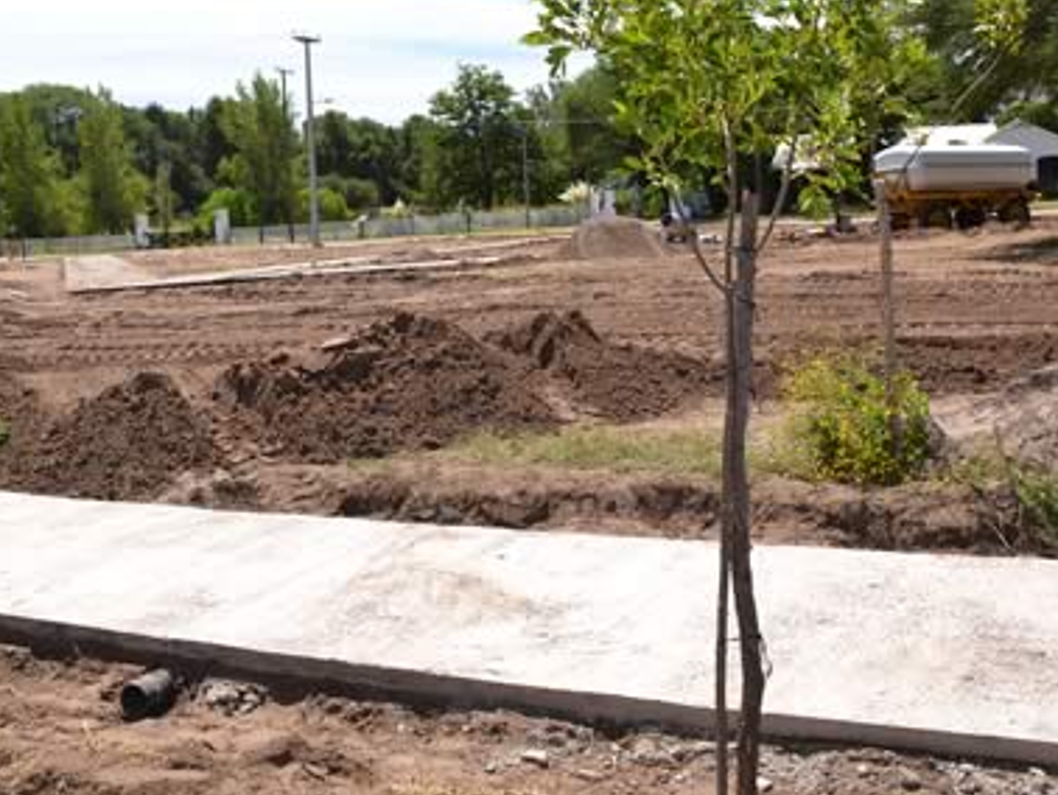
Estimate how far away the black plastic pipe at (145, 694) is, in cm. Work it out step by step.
Edges: (118, 692), (179, 691)
True size ≈ 23.9 cm
Size in the image = sqrt((179 - 118)^2 + (692 - 691)^2) = 61 px
Focal length ≈ 1350 px
Depth = focal length * true size / size in the image = 1350 * 23.9 / 61 = 528.9 cm
